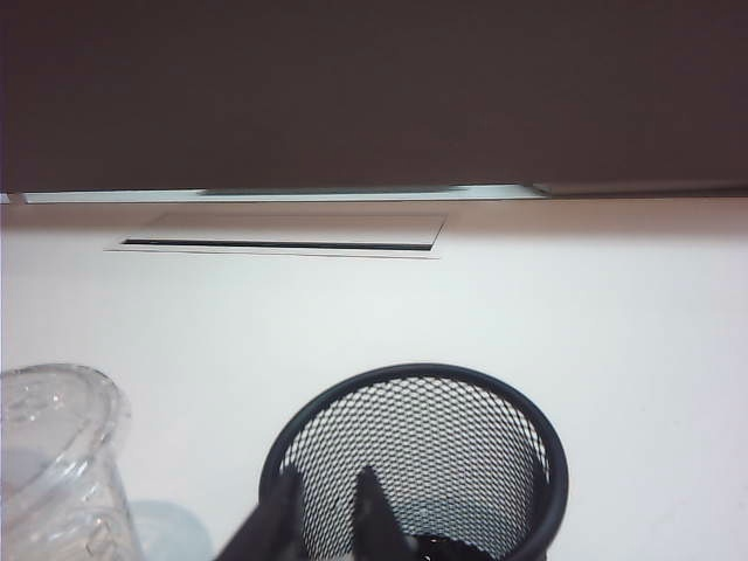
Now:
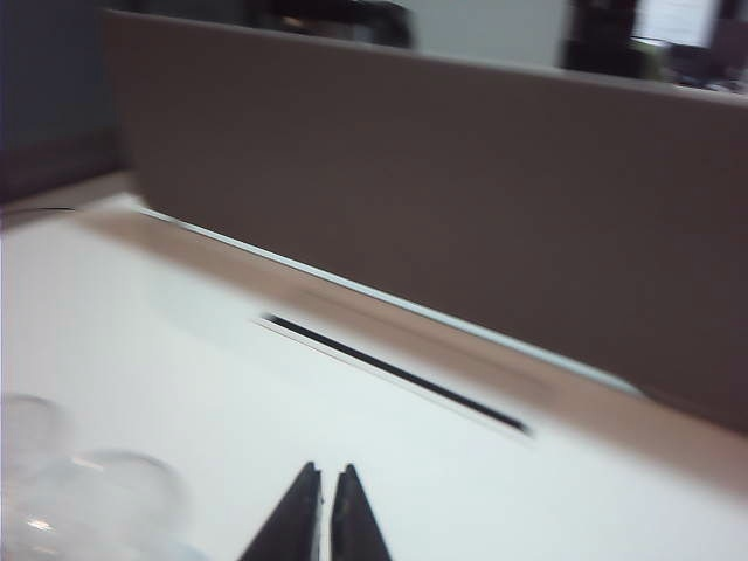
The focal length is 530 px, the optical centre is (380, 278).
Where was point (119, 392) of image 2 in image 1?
out of view
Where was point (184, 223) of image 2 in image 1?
[19, 195]
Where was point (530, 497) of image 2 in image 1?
[448, 293]
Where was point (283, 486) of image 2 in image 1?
[160, 363]
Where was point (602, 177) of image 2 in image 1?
out of view
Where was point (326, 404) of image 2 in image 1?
[205, 288]
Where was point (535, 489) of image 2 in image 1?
[453, 286]
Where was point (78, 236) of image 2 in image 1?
out of view
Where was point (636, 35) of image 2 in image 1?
out of view
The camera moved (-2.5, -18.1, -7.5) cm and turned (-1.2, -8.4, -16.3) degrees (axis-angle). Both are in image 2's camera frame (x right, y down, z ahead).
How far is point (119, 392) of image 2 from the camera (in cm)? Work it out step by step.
Match in image 1: out of view, so can't triangulate
Depth by eye ≈ 59.7 cm
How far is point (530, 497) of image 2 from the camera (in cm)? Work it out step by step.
Match in image 1: (448, 293)
Lens distortion: small
Corrected for the turn = (448, 293) rotated by (1.2, 8.4, 16.3) degrees = (522, 313)
Disparity in y = 313 - 497 = -184 px
Pixels from centre = 313 - 278 = 35 px
Depth = (focal length * move down - pixels from centre * move ahead) / disparity = (530 * (-18.1) - 35 * (-7.5)) / (-184) = (-9593 - (-262.5)) / (-184) = -9330.5 / (-184) = 50.7 cm
